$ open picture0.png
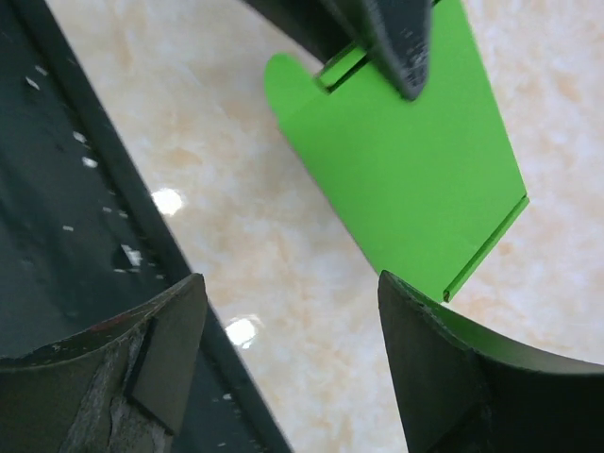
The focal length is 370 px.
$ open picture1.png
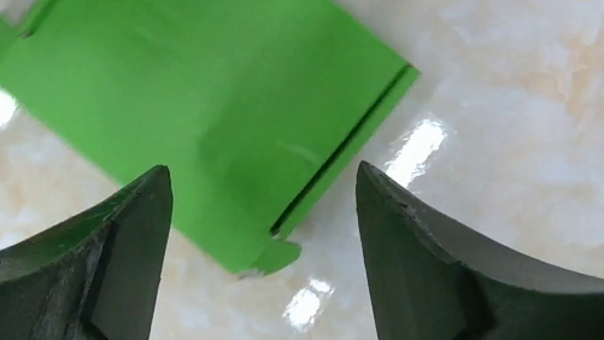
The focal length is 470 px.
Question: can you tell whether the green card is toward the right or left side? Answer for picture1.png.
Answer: Left

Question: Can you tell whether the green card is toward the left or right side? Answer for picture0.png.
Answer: Right

